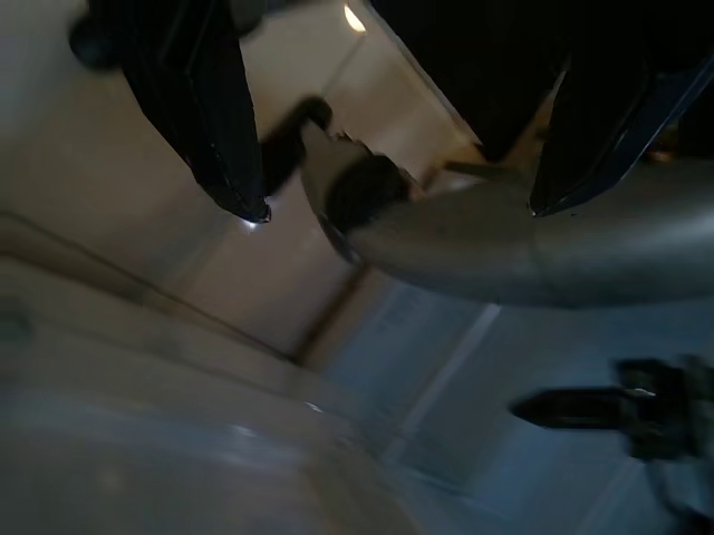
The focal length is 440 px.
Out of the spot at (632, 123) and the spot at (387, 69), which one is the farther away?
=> The spot at (387, 69)
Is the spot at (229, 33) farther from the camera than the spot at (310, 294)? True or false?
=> False
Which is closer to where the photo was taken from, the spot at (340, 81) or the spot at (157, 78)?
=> The spot at (157, 78)
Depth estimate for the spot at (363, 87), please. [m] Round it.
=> 0.74 meters
